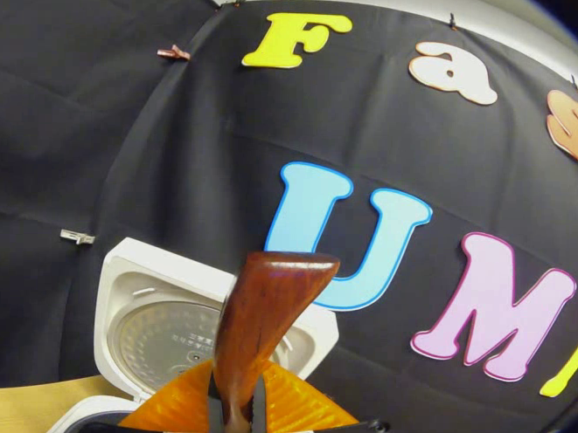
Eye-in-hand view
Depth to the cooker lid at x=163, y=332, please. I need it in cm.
23.9 cm.

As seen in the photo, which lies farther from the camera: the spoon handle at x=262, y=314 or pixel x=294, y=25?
Pixel x=294, y=25.

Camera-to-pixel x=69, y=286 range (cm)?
61.6 cm.

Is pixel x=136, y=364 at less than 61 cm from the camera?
Yes.

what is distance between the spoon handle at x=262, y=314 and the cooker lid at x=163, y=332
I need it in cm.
22.0 cm.

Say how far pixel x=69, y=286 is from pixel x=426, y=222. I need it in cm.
95.5 cm.

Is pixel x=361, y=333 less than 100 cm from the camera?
Yes.

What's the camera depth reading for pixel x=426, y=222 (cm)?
53.0 cm.

